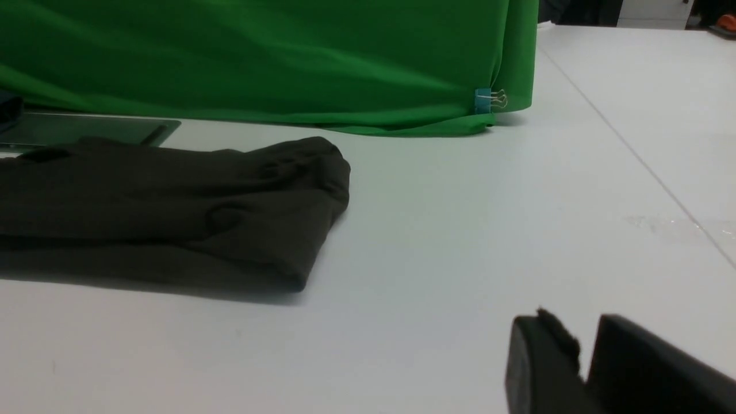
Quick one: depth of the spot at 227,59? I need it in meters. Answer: 0.653 meters
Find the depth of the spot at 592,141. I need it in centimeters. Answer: 67.8 centimeters
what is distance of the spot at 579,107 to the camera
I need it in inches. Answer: 31.3 inches
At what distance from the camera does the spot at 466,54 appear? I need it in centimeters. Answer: 65.9 centimeters
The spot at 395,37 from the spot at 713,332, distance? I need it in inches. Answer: 18.3 inches
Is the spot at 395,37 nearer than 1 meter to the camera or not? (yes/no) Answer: yes
